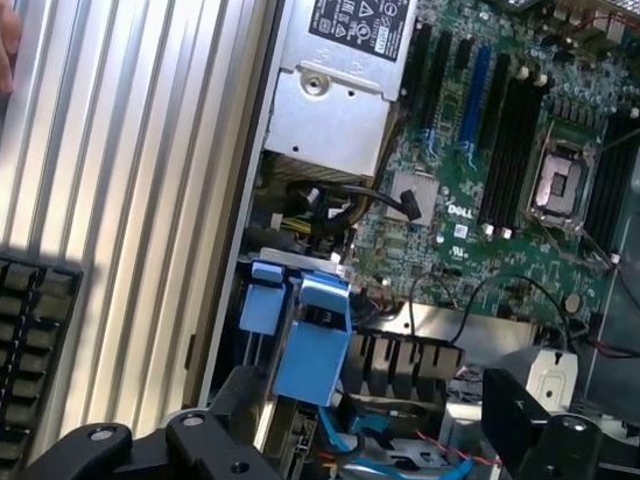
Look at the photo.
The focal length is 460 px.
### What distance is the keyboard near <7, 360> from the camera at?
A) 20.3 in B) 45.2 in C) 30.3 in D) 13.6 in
D) 13.6 in

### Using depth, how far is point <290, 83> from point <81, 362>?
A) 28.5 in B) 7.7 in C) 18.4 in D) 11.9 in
D) 11.9 in

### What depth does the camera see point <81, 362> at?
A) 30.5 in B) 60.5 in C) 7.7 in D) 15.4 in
D) 15.4 in

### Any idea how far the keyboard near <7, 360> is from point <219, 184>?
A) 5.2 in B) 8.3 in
B) 8.3 in

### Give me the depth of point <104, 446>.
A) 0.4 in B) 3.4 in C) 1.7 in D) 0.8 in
B) 3.4 in

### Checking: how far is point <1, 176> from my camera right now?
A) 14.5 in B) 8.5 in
A) 14.5 in

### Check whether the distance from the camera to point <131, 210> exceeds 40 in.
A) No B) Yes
A) No

